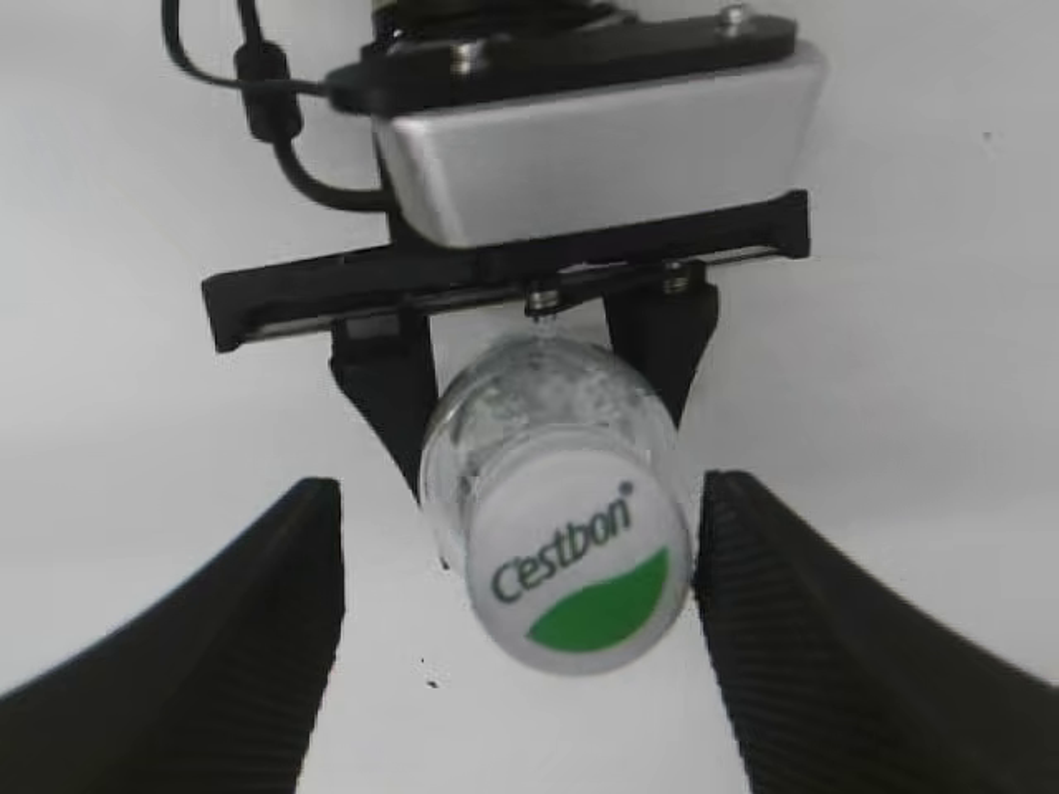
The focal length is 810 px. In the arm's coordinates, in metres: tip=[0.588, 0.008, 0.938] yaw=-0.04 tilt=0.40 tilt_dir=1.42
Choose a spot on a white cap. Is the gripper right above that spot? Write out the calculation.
White cap: at (579, 571)
Where the gripper would land: (526, 537)
Gap right in the image ≈ 0.007 m
Gap up in the image ≈ -0.002 m
Image right, in the arm's axes = (cos(yaw), sin(yaw)) = (cos(-0.04), sin(-0.04)) = (0.999, -0.040)
Image up, in the arm's axes = (-sin(yaw), cos(yaw)) = (0.040, 0.999)
Move = gap right * image right + gap up * image up = 0.007 * (0.999, -0.040) + (-0.002) * (0.040, 0.999) = (0.007, -0.002) m
New position = tip + move = (0.588, 0.008) + (0.007, -0.002) = (0.595, 0.006) m
Distance to move = sqrt(0.007^2 + (-0.002)^2) = 0.007 m
Lined up (within 0.02 m)? 0.007 < 0.02, so yes
